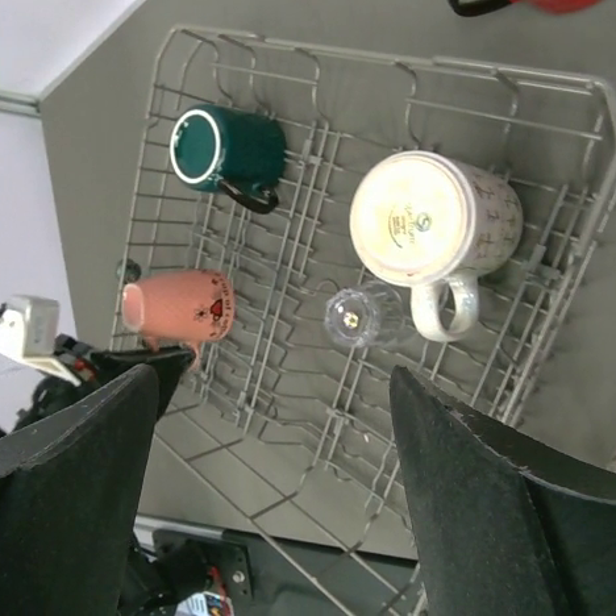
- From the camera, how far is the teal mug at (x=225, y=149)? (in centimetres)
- 48 centimetres.
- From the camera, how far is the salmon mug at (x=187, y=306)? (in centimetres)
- 46 centimetres.
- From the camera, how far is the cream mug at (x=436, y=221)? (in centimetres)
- 32 centimetres.
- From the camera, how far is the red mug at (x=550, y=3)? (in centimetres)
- 36 centimetres.
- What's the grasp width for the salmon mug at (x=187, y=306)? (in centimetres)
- 6 centimetres.
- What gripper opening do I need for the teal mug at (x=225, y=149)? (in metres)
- 0.08 metres.
